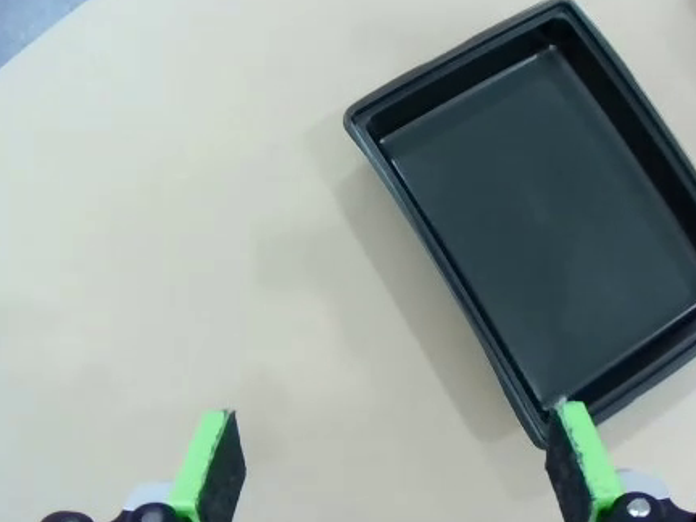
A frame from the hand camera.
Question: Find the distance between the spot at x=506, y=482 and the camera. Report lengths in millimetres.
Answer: 272

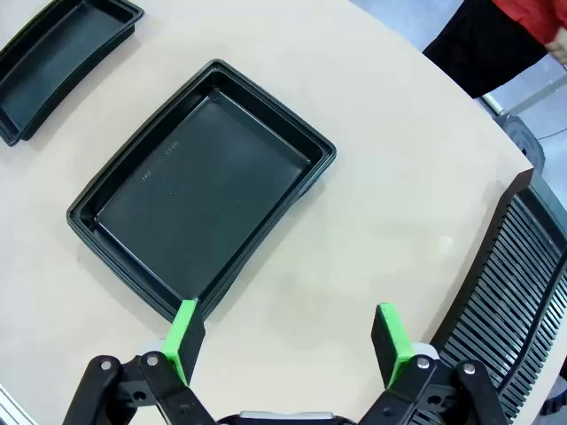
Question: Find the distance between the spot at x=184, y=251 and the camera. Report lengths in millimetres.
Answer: 252

